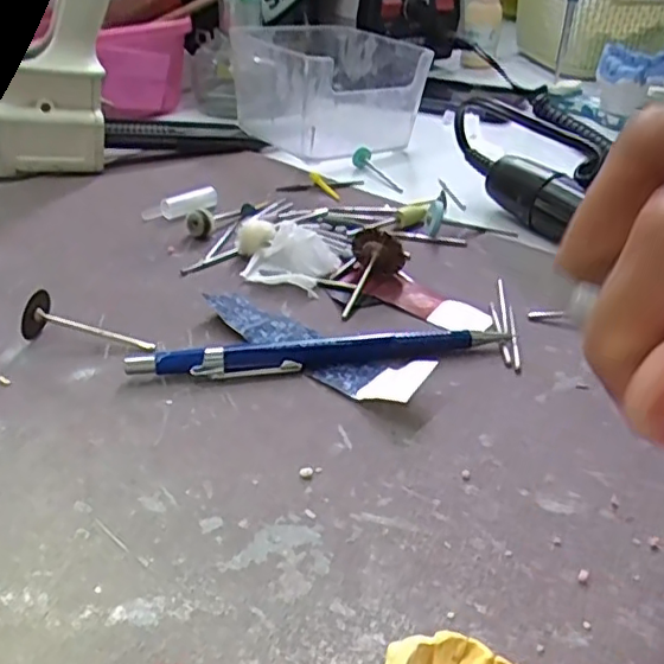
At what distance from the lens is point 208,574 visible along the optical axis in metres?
0.173

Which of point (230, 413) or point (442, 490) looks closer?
point (442, 490)

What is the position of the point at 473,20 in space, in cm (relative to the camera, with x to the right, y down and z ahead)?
(13.5, -29.6, 66.6)

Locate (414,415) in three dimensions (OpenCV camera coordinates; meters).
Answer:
(0.027, 0.027, 0.226)

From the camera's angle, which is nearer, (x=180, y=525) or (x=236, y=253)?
(x=180, y=525)

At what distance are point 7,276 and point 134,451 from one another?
0.130m

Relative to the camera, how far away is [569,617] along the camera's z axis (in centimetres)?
16.5

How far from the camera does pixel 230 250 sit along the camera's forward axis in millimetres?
314

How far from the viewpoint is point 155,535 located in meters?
0.183

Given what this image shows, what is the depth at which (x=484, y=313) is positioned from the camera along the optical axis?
0.280 m

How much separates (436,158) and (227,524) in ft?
1.023

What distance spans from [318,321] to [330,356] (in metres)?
0.027

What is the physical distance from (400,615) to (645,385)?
0.284ft

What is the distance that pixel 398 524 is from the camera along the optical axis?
7.41 inches

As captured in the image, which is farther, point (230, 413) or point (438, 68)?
point (438, 68)

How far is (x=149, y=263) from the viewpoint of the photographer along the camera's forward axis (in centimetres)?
31.0

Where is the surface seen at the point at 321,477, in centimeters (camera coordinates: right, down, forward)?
(-0.3, 4.2, 20.2)

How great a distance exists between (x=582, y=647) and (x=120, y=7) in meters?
0.504

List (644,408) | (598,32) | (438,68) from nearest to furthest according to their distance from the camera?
(644,408)
(598,32)
(438,68)

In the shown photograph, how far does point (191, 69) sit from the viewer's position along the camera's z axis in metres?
0.518

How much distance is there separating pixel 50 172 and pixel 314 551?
0.302m

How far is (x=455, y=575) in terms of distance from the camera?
0.574 feet

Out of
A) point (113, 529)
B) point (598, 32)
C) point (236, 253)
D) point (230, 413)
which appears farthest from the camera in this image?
point (598, 32)
